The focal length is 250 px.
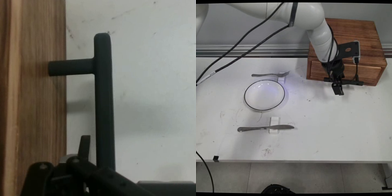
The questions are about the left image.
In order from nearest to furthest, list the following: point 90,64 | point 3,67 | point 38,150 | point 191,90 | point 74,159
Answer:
point 74,159
point 3,67
point 38,150
point 90,64
point 191,90

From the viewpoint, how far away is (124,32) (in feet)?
0.923

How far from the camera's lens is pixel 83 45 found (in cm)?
28.7

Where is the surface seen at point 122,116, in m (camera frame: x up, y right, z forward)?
(-0.020, 0.026, 0.265)

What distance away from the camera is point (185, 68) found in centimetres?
26.3

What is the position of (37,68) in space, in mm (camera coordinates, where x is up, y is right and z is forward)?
(23, -47, 192)

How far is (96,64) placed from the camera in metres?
0.206

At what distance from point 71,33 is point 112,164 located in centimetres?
16.8

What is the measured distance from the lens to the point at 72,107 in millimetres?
275

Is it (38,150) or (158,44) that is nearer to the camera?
(38,150)

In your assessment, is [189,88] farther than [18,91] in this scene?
Yes

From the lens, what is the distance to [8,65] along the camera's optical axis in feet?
0.519

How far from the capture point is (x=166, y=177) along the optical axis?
248 mm

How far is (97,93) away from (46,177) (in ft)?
0.332

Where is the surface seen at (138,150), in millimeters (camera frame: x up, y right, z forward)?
(-55, 42, 257)

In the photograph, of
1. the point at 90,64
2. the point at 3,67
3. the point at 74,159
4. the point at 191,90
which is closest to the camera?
the point at 74,159

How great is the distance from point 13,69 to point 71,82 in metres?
0.123

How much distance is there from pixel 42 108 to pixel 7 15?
0.073 meters

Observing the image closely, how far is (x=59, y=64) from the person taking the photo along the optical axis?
0.214m

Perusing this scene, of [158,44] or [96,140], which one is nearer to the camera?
[96,140]

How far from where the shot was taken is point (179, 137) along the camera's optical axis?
9.91 inches

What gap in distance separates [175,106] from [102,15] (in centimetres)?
13.3

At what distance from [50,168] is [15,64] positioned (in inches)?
2.95
